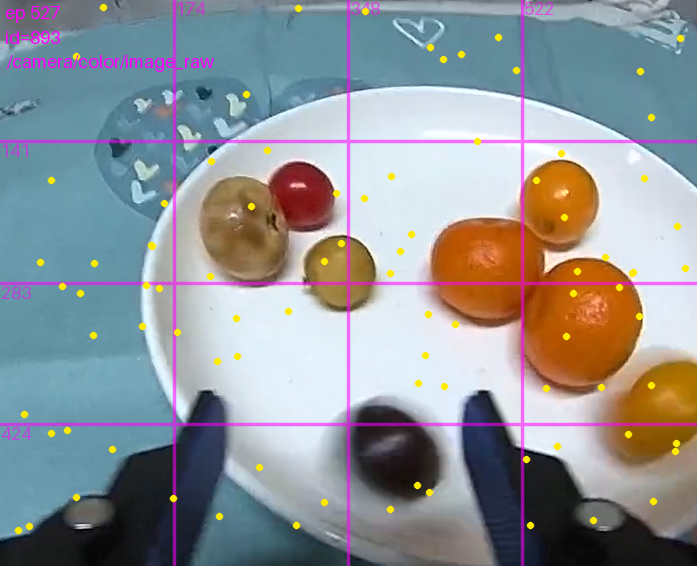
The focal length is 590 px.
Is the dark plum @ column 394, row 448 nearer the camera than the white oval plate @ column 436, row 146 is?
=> yes
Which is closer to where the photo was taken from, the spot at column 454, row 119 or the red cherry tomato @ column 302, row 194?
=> the red cherry tomato @ column 302, row 194
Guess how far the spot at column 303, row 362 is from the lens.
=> 21 centimeters
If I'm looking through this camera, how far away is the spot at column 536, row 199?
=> 24 centimeters
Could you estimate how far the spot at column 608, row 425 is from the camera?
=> 19 centimeters
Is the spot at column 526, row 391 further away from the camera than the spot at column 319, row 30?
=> no
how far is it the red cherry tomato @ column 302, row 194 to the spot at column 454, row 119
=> 11 centimeters
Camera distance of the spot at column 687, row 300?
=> 23 centimeters
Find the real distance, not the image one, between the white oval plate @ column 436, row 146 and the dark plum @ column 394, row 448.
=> 18 centimeters
